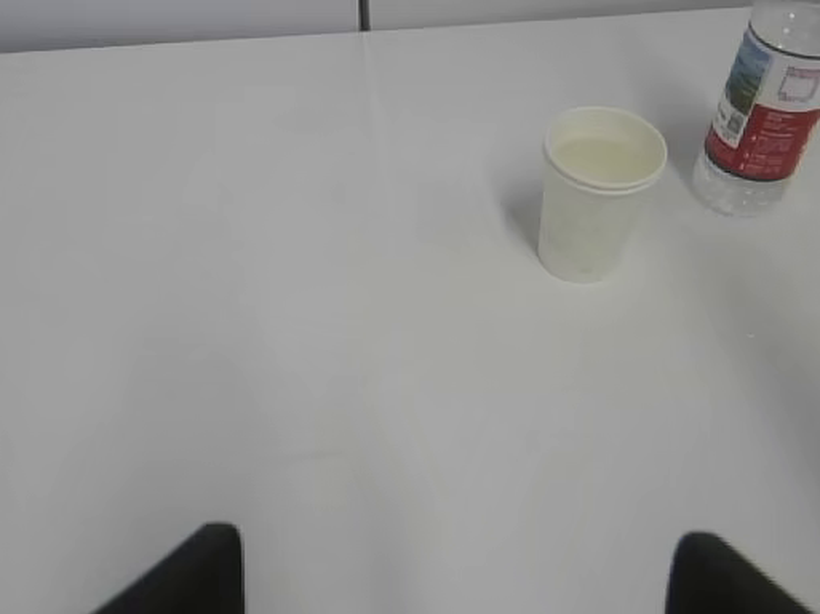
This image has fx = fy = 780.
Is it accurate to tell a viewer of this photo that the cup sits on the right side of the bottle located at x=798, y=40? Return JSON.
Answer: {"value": "no"}
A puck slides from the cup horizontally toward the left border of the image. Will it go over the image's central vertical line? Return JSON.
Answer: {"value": "yes"}
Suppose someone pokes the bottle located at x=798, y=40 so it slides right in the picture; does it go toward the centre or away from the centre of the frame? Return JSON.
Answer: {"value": "away from the centre"}
